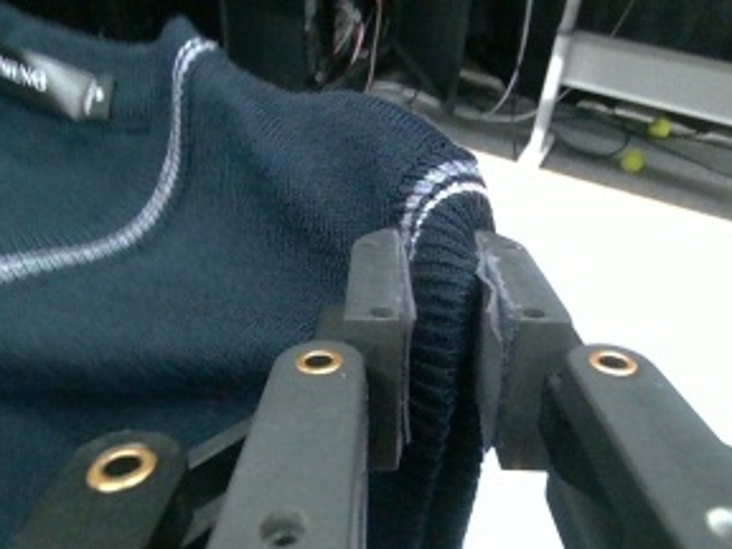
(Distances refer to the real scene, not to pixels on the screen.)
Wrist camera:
how far pixel (725, 26) from pixel (349, 357) roughly 1673 millimetres
Give me the range from the camera to pixel (715, 379). roughly 261 millimetres
Depth check: which is nearer the camera, pixel (334, 280) or pixel (578, 451)? pixel (578, 451)
I'm trying to tell which is farther from the camera, pixel (349, 357) or pixel (560, 16). pixel (560, 16)
Which object has the greater depth, pixel (725, 26) or pixel (130, 202)? pixel (725, 26)
